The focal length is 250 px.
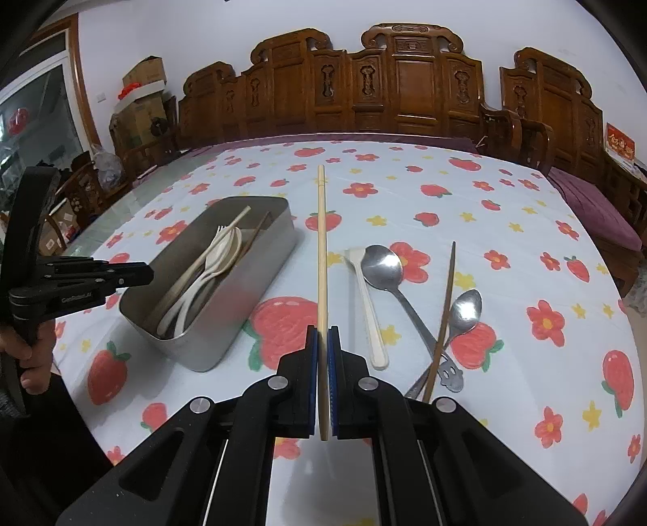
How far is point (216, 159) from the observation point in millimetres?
723

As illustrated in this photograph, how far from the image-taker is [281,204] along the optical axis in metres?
0.293

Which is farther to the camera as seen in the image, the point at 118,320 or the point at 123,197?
the point at 123,197

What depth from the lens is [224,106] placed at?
4.422 feet

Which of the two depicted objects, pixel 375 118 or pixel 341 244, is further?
pixel 375 118

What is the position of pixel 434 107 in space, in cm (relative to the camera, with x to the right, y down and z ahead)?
(55.3, -81.6, 93.4)

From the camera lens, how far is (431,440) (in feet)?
0.202

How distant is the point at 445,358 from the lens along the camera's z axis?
17.6cm

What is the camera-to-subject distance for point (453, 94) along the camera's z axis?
85.5cm

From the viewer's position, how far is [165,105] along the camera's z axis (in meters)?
1.490

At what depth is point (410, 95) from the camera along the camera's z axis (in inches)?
37.50

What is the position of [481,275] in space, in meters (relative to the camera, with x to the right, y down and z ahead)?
(0.174, 0.003, 0.232)

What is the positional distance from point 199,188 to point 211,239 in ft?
0.999

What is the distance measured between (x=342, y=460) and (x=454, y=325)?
0.141m

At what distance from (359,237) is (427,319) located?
0.137 m

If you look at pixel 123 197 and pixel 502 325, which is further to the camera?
pixel 123 197

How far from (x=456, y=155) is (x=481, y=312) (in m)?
0.484

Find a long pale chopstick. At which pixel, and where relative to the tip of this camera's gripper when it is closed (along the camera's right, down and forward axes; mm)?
(322, 259), offset (-1, -45, 25)
